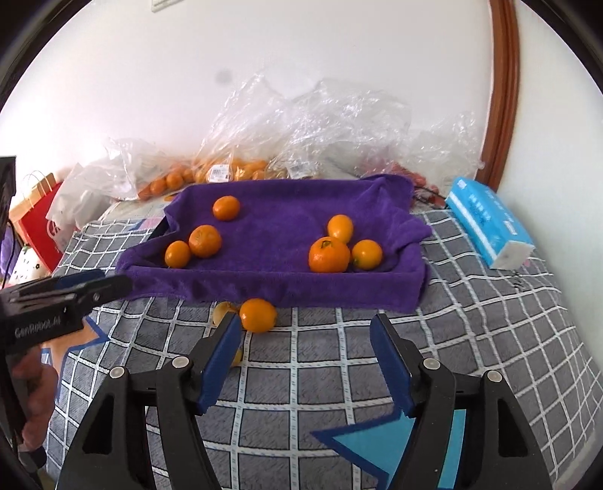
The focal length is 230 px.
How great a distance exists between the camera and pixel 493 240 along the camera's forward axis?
23.3cm

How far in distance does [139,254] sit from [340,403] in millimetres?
270

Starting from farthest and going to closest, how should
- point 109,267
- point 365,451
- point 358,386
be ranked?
point 109,267 > point 358,386 > point 365,451

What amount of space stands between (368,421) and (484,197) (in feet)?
1.11

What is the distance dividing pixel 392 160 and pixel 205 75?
439mm

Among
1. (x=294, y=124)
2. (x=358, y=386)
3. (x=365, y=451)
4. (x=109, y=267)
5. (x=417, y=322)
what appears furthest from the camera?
(x=294, y=124)

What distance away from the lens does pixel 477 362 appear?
0.481 ft

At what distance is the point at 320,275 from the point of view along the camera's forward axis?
0.21 meters

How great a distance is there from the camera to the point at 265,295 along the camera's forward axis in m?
0.22

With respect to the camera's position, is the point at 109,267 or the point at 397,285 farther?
the point at 109,267

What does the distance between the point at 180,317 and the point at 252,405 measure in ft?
0.40

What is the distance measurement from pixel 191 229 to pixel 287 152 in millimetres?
207

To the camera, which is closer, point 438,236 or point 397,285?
point 397,285

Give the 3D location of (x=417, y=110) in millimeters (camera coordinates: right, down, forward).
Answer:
(259, -308, 417)

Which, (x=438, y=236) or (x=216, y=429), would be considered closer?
(x=216, y=429)

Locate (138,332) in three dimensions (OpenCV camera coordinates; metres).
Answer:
(-0.176, 0.091, 0.192)

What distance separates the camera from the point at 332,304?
22.0 centimetres

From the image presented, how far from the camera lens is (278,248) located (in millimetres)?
286

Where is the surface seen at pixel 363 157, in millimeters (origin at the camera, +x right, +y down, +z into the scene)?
(104, -149, 368)

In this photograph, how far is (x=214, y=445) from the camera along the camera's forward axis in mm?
115

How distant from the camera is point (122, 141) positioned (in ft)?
1.01

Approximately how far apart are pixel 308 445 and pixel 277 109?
0.50 m

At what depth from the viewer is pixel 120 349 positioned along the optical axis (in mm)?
171
